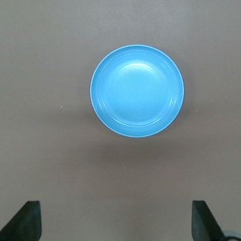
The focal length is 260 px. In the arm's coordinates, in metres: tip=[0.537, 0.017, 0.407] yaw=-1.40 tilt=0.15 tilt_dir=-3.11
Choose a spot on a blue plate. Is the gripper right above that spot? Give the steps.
Blue plate: at (137, 90)
Spot straight below the gripper: (131, 94)
Error right in the picture ≈ 0.011 m
Error up in the picture ≈ 0.007 m
Picture right, in the arm's axes = (cos(yaw), sin(yaw)) = (cos(-1.40), sin(-1.40)) = (0.170, -0.985)
Picture up, in the arm's axes = (-sin(yaw), cos(yaw)) = (0.985, 0.170)
Move = error right · picture right + error up · picture up = 0.011 · (0.170, -0.985) + 0.007 · (0.985, 0.170) = (0.009, -0.010) m
Target = tip + move = (0.537, 0.017) + (0.009, -0.010) = (0.546, 0.007) m
Length of the move = √(0.009² + (-0.010)²) = 0.013 m
Lined up (within 0.02 m)? 0.013 < 0.02, so yes
